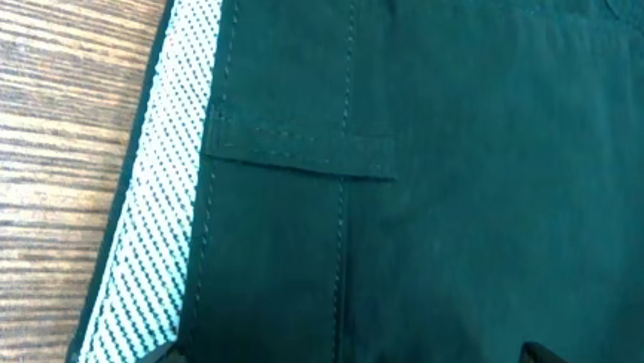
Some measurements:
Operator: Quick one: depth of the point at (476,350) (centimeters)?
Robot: Approximately 14.0cm.
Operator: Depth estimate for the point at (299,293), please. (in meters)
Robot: It's 0.118m away.
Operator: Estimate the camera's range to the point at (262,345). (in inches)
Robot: I'd say 4.4in.
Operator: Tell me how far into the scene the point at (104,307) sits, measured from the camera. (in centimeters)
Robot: The point at (104,307) sits about 9.9cm away.
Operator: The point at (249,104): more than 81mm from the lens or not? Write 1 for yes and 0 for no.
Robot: 1
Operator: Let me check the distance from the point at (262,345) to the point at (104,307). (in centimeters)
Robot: Estimated: 3.5cm.
